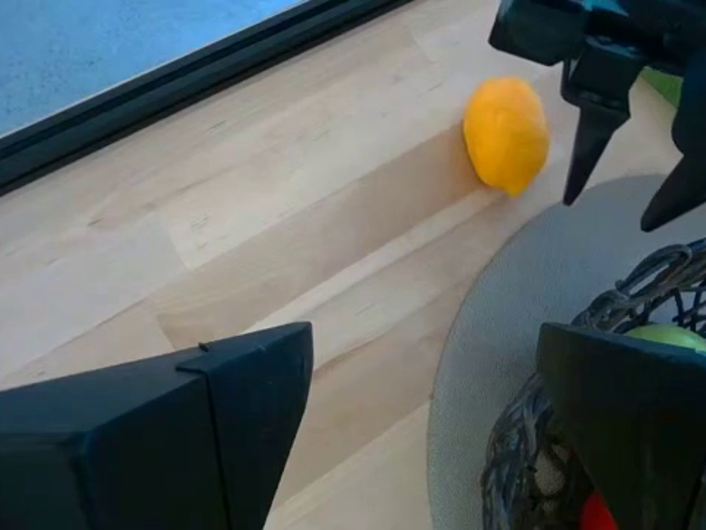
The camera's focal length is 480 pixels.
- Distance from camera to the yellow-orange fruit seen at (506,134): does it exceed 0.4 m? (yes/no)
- No.
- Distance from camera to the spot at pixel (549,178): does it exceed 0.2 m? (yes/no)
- Yes.
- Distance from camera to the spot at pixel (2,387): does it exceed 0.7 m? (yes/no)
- No.
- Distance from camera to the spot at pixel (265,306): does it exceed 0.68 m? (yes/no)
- No.
